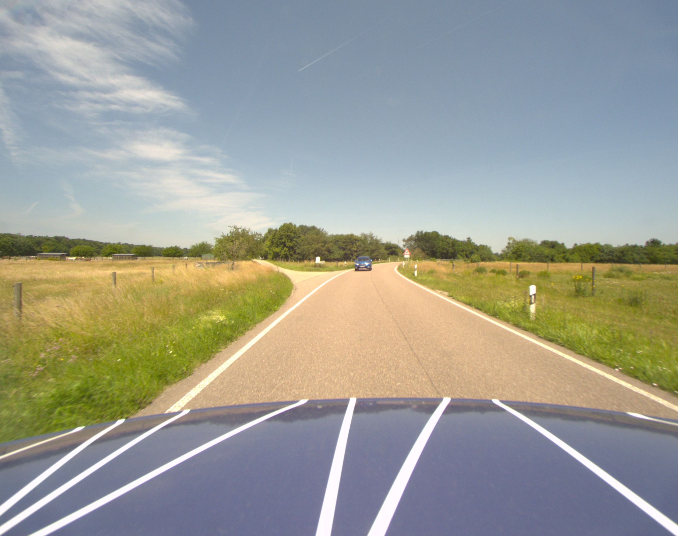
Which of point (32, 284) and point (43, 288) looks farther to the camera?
point (32, 284)

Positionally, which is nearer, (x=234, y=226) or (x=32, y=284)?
(x=32, y=284)

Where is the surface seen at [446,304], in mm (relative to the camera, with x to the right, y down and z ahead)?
(3950, 1331, 9939)

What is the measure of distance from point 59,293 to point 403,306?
1519 cm

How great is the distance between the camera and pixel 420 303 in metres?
9.96

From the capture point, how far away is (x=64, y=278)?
20400mm

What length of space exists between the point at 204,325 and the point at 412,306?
20.2 feet

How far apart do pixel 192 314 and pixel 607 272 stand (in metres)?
43.1

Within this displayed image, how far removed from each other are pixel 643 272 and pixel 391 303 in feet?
132

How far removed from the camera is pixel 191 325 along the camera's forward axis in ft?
23.4

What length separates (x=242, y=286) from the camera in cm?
1249

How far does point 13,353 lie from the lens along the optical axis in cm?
423

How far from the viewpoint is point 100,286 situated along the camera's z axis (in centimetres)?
1471

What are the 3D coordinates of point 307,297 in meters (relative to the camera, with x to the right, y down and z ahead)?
(-1.31, 1.24, 12.05)

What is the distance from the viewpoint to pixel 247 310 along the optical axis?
8.37m

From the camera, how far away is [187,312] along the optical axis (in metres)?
8.00

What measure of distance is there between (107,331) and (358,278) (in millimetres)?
16063

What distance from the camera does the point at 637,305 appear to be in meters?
10.1

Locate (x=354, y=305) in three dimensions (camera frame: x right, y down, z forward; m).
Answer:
(0.56, 1.27, 9.34)

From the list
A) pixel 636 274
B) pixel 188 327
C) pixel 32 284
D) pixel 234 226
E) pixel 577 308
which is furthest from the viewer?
pixel 234 226

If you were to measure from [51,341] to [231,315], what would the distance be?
3092 millimetres

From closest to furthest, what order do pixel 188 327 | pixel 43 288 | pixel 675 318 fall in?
pixel 188 327, pixel 675 318, pixel 43 288
